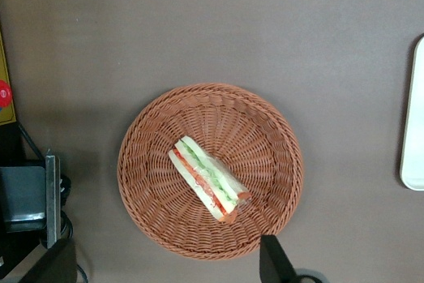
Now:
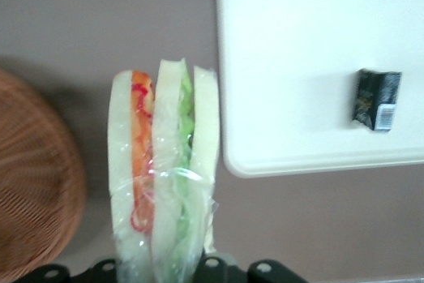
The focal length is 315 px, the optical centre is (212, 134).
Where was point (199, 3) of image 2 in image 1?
[397, 56]
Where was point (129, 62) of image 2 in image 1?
[336, 97]
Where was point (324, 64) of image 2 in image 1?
out of view
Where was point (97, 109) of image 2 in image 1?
[306, 132]
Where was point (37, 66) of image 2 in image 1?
[267, 97]
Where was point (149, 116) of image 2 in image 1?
out of view
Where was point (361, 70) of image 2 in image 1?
out of view
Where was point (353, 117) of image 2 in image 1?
out of view
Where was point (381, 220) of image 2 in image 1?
out of view
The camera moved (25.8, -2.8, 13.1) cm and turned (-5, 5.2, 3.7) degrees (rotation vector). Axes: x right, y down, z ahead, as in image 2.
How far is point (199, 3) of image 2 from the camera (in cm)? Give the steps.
In image 1: (397, 56)
Lens distortion: small
With the camera's turn undone = (397, 56) rotated by (5, -5.2, -3.7) degrees = (359, 20)
Disparity in x = 359 − 199 = 160 px
Pixels from centre = 359 − 212 = 147 px
Depth = (focal length × move right − pixels from centre × move ahead) / disparity = (315 × 25.8 − 147 × 13.1) / 160 = (8127 − 1925.7) / 160 = 6201.3 / 160 = 38.8 cm
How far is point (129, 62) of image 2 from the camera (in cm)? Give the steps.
In image 1: (336, 97)
Lens distortion: small
With the camera's turn undone = (336, 97) rotated by (5, -5.2, -3.7) degrees = (302, 63)
Disparity in x = 302 − 129 = 173 px
Pixels from centre = 302 − 212 = 90 px
Depth = (focal length × move right − pixels from centre × move ahead) / disparity = (315 × 25.8 − 90 × 13.1) / 173 = (8127 − 1179) / 173 = 6948 / 173 = 40.2 cm
